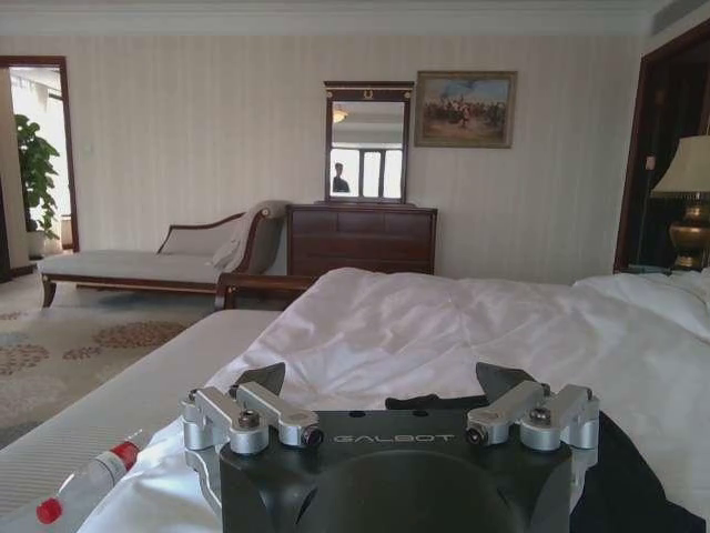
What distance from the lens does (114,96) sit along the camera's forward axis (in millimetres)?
3827

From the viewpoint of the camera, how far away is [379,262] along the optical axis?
3381 millimetres

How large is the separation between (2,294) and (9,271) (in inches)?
27.87

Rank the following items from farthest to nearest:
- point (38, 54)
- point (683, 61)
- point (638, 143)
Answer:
point (38, 54), point (638, 143), point (683, 61)

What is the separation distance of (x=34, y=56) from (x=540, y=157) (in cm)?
447.5

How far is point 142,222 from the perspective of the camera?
3996mm

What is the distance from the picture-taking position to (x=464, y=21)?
3494 mm

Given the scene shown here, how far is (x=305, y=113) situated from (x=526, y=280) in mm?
2373

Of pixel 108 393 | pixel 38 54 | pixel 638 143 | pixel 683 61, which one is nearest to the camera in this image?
pixel 108 393

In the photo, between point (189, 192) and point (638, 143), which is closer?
point (638, 143)

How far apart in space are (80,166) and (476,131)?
3537mm

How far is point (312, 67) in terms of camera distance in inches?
143.74

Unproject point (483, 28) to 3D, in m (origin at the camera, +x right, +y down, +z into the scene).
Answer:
(1.011, -1.959, 3.490)

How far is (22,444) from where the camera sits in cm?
86.4

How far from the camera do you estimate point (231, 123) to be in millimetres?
3785

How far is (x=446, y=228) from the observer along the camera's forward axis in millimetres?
3775

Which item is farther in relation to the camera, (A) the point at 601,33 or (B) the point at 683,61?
(A) the point at 601,33

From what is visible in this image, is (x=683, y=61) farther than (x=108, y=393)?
Yes

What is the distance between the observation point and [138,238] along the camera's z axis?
4023mm

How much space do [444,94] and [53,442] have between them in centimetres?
351.8

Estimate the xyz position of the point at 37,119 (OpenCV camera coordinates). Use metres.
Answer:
(-3.499, -1.668, 4.733)

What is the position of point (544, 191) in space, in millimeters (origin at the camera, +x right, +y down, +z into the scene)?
(1568, -676, 3655)

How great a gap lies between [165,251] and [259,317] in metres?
2.499
